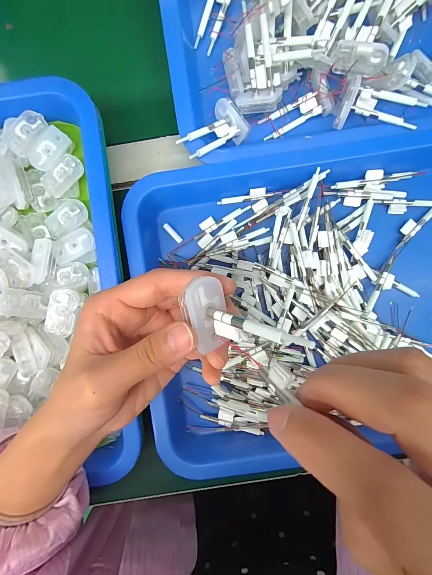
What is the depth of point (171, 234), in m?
0.259
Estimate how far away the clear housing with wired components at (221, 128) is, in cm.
23.6
